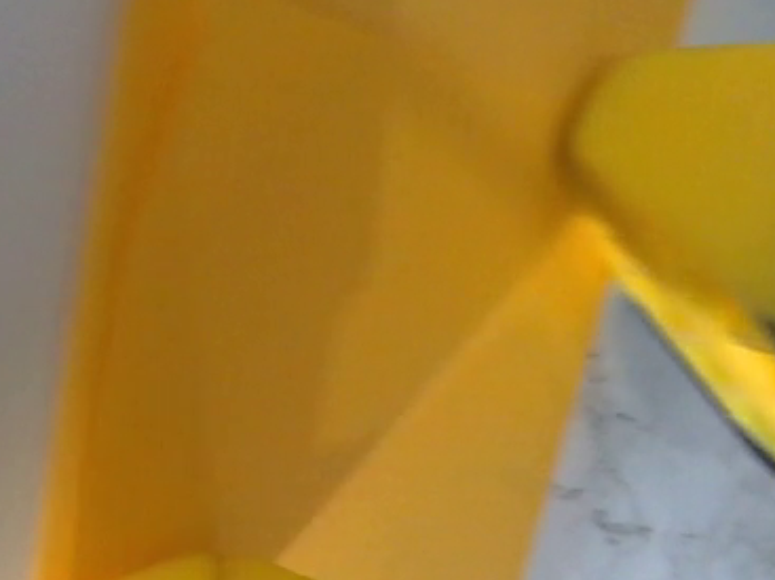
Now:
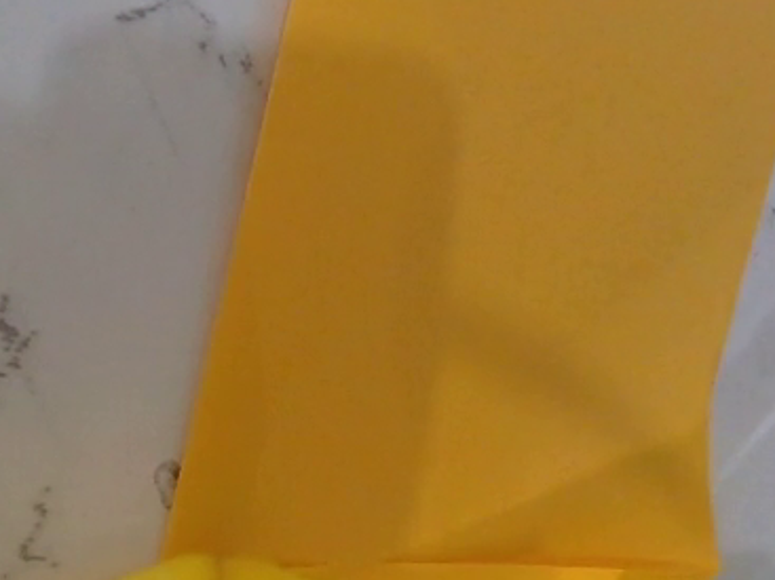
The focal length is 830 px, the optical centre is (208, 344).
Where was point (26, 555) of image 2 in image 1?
out of view
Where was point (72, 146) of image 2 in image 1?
out of view
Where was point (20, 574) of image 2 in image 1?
out of view
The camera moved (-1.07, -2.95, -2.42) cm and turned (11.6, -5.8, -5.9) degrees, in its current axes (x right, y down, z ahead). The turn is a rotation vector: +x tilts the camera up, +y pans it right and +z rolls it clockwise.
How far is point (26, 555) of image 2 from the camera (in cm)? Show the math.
In image 1: out of view, so can't triangulate
Estimated depth ≈ 8.2 cm
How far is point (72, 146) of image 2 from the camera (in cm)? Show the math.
In image 1: out of view, so can't triangulate
Estimated depth ≈ 7.7 cm
